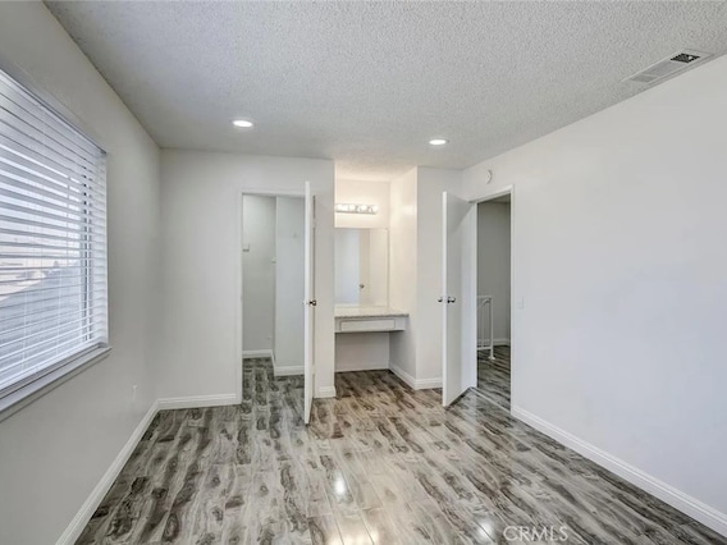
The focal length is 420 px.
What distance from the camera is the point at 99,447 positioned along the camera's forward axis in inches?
93.5

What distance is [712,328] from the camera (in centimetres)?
222

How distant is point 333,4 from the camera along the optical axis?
1.75 meters

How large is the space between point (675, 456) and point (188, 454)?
3078 millimetres

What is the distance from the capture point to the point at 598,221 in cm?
294

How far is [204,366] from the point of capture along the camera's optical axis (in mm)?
3995

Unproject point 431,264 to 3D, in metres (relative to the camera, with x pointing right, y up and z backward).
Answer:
(0.76, 0.09, -4.68)

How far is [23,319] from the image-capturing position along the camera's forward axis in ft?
5.84

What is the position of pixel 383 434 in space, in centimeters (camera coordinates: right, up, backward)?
(16, -131, -340)

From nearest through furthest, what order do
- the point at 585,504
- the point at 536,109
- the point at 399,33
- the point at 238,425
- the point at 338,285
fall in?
1. the point at 399,33
2. the point at 585,504
3. the point at 536,109
4. the point at 238,425
5. the point at 338,285

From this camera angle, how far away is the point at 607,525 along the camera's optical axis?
87.1 inches

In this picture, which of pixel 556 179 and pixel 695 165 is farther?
pixel 556 179

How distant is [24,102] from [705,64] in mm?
3277

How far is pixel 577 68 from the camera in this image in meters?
2.30

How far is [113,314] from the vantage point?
104 inches

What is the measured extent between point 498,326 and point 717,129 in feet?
17.2

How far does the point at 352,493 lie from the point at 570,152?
2.85 meters

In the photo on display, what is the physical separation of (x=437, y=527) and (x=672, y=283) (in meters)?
1.89

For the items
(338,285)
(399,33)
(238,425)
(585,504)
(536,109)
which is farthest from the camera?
(338,285)

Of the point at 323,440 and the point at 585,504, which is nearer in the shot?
the point at 585,504

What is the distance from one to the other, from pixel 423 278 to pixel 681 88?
9.07 feet

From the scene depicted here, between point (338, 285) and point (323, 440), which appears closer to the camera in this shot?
point (323, 440)

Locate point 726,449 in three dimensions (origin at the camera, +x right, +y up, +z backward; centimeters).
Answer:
(184, -90, -214)
